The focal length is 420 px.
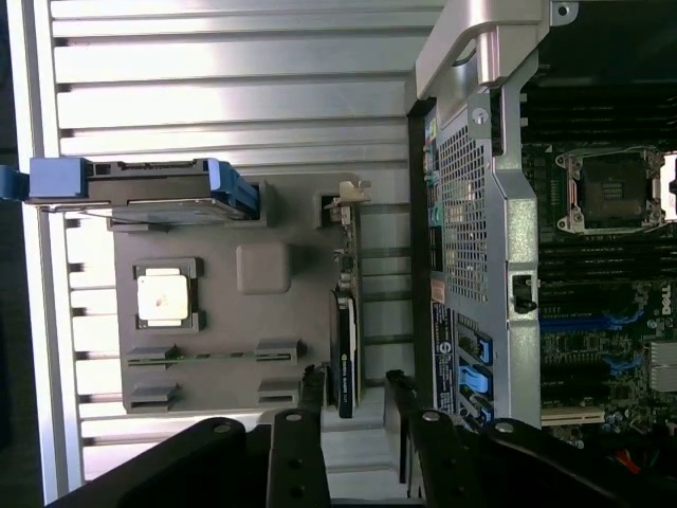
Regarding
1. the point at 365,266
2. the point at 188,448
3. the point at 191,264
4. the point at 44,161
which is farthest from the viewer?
the point at 365,266

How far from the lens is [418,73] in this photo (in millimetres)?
313

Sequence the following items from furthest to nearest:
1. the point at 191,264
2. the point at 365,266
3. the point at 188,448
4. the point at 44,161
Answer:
1. the point at 365,266
2. the point at 191,264
3. the point at 44,161
4. the point at 188,448

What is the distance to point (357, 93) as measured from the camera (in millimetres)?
372

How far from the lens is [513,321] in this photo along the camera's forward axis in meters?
0.213

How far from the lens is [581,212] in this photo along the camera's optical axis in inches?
14.24

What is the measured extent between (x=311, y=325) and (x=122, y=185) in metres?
0.208

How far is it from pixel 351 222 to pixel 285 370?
0.520ft

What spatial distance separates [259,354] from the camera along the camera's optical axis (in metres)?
0.350

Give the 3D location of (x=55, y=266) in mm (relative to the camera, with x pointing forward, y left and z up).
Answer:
(370, 253, -7)

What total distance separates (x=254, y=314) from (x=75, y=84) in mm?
260

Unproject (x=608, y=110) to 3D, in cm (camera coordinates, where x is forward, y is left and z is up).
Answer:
(35.9, -23.7, 12.9)

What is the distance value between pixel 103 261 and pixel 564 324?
1.359ft

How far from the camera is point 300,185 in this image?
370 mm

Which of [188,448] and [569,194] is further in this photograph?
[569,194]

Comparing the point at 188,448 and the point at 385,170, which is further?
the point at 385,170

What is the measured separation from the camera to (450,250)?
1.006 ft

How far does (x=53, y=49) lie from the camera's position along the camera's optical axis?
1.203 feet

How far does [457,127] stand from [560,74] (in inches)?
5.40

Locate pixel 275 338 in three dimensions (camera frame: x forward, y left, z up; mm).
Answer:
(374, 56, -71)

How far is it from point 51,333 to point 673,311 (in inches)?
22.14

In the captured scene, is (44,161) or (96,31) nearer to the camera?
(44,161)

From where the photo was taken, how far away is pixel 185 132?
14.56 inches
